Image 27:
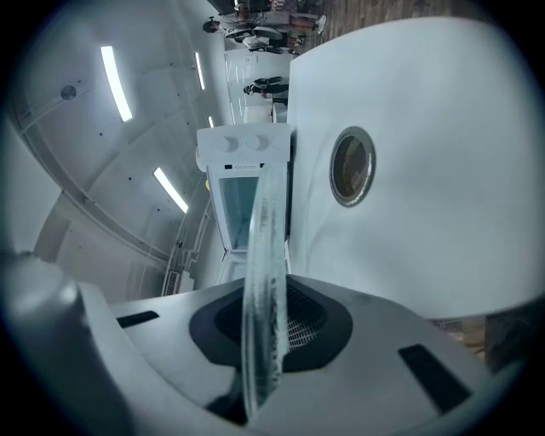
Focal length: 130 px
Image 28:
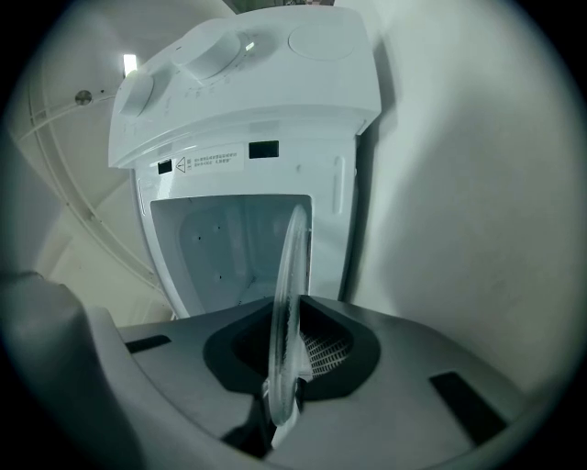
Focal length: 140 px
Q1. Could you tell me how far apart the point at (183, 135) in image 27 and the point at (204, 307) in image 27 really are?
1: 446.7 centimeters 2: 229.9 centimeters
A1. 1

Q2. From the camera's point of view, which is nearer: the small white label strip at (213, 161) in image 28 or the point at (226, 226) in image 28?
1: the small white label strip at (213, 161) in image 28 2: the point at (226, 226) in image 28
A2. 1

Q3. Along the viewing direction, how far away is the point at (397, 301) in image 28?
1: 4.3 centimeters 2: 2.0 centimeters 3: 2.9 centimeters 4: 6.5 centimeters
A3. 4

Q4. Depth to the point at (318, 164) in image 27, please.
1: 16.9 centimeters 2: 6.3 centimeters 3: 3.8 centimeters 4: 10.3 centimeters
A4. 1

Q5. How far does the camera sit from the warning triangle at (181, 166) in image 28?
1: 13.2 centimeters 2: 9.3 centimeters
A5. 2

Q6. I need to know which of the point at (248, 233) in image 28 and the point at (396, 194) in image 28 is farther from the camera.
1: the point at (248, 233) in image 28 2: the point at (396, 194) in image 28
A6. 1

